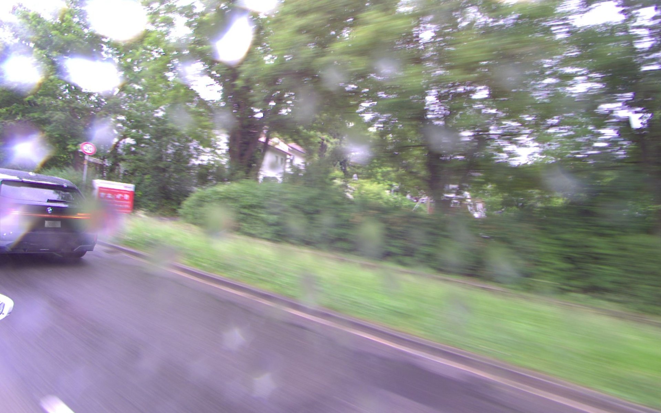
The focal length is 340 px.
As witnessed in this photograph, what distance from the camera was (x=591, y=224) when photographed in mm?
7687

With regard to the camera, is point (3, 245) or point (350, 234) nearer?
point (3, 245)

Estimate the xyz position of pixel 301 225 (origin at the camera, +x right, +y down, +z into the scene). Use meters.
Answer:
(-0.95, 0.28, 10.39)

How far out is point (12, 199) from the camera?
478 centimetres

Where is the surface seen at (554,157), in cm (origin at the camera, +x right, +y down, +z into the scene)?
(387, -98, 591)

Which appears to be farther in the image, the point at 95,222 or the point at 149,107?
the point at 149,107

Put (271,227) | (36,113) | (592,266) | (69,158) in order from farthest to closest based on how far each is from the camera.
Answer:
(69,158)
(36,113)
(271,227)
(592,266)

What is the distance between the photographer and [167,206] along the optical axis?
19.5 metres

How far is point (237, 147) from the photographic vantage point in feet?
54.2

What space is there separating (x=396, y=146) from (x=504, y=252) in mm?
6158

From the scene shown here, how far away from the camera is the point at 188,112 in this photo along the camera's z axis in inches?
542

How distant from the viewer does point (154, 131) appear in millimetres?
18362

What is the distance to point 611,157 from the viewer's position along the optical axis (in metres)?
9.72

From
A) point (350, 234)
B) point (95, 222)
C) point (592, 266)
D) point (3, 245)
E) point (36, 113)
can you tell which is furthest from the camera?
point (36, 113)

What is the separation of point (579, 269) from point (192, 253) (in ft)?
28.1

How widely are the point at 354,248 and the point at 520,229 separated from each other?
14.2 feet

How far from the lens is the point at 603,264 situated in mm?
7192

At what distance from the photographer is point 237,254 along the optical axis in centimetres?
678

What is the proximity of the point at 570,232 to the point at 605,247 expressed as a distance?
0.71 metres

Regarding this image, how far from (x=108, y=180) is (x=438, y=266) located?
15.8 meters

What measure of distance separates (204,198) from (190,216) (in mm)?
1155

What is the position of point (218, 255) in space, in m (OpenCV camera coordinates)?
(-2.31, 0.77, 6.94)

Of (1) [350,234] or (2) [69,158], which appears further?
(2) [69,158]
